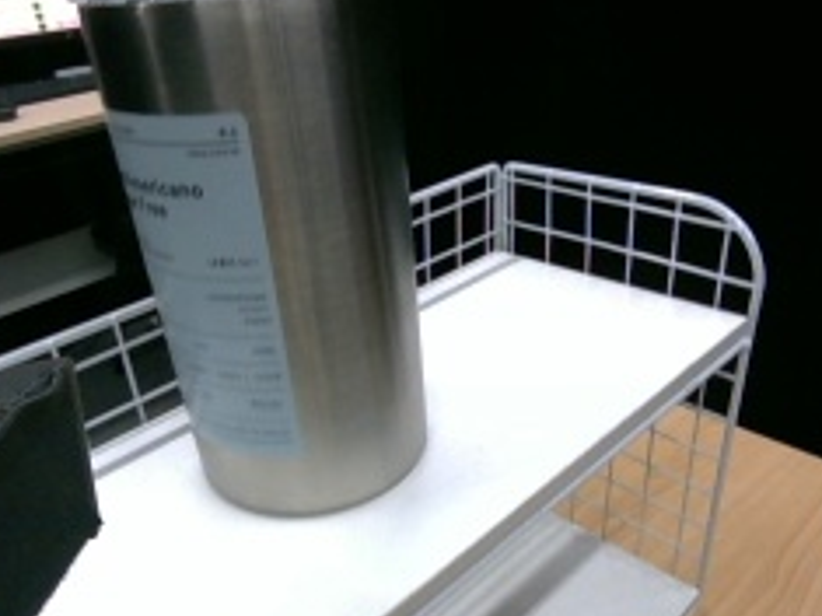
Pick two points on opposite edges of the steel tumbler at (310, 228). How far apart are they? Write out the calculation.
Real size ≈ 7.9 cm
Opposite edges: (145, 258), (407, 211)
Size in the image = sqrt((407 - 145)^2 + (258 - 211)^2) = 266 px
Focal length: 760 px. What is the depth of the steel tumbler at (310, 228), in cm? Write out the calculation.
Distance = focal length * real size / size in the image = 760 * 7.9 / 266 = 22.6 cm
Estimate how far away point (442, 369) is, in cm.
33.9
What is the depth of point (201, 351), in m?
0.232
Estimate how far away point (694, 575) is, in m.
0.490
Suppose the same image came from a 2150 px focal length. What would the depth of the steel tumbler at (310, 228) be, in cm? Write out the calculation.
Distance = focal length * real size / size in the image = 2150 * 7.9 / 266 = 63.9 cm
